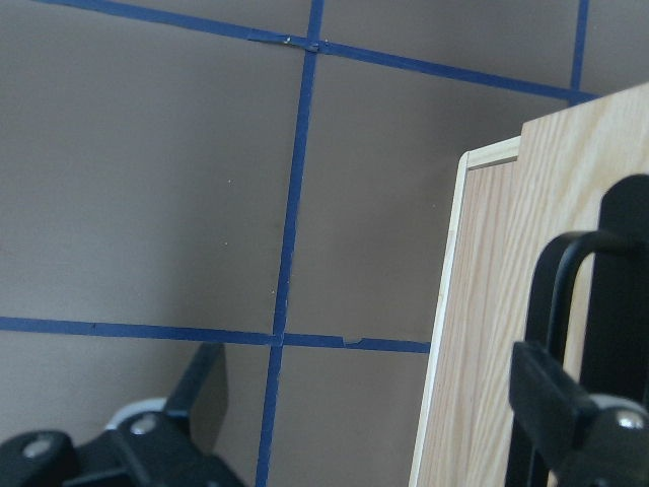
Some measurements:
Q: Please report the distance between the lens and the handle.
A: 6 inches
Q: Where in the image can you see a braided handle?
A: I can't see the braided handle here.
